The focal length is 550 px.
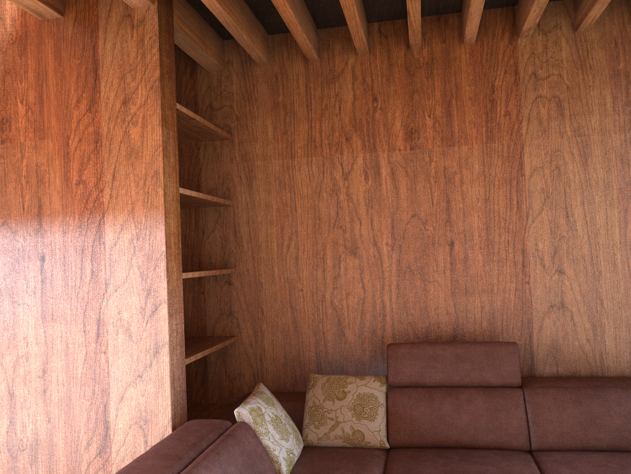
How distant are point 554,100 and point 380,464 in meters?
1.98

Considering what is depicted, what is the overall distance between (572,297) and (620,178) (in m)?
0.64

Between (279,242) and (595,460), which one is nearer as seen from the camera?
(595,460)

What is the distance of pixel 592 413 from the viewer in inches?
95.4

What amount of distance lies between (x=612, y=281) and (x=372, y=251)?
47.7 inches

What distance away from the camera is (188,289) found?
3138 millimetres

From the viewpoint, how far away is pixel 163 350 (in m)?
2.26

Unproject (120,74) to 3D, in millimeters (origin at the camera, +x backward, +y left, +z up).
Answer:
(-2320, 866, 703)

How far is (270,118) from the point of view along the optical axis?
307 centimetres

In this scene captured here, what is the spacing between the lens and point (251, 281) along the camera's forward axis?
10.1ft

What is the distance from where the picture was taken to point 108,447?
229cm

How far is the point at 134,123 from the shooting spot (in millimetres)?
2302

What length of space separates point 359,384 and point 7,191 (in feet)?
6.01

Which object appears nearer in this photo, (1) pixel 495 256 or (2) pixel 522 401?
(2) pixel 522 401

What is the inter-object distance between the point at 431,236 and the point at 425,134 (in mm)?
544

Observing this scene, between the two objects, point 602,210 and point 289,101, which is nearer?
point 602,210

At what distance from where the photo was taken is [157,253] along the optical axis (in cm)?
227

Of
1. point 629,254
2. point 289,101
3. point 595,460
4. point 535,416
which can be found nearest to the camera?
point 595,460

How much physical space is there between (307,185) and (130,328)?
123 centimetres

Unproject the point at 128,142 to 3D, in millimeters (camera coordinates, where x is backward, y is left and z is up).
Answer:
(-2306, 827, 412)

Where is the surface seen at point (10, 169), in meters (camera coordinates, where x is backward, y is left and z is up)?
(-2.41, 1.38, 0.31)

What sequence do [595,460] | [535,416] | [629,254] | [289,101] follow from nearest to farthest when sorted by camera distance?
1. [595,460]
2. [535,416]
3. [629,254]
4. [289,101]

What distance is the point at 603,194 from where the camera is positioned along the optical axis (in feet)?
9.02
